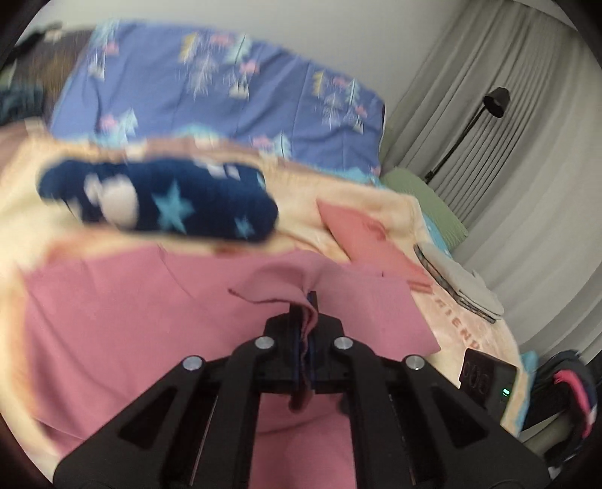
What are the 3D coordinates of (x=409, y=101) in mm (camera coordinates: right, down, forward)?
(726, -925, 1233)

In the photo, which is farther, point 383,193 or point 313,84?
point 313,84

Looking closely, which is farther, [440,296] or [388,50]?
[388,50]

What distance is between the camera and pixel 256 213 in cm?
29.2

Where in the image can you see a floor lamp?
(496, 101)

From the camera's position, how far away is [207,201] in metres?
0.264

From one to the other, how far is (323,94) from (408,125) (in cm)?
70.0

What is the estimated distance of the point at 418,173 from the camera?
122.1cm

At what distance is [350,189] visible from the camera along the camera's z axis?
63.7 cm

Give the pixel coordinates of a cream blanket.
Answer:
(23,211)

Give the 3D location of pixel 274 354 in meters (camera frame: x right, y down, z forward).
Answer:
(-0.010, 0.043, 0.077)

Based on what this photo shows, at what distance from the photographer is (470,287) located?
449mm

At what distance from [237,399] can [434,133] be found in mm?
1488

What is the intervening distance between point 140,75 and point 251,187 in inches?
29.93

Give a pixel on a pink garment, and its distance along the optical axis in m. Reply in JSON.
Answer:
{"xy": [132, 301], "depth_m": 0.160}

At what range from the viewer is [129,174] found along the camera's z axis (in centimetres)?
21.9

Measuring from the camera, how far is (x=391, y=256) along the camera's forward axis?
0.435 meters

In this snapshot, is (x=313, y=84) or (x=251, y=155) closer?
(x=251, y=155)

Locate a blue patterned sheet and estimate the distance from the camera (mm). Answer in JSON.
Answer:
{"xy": [226, 83], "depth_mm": 693}

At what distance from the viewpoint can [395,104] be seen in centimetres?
129.9

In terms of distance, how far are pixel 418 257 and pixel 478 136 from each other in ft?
2.858
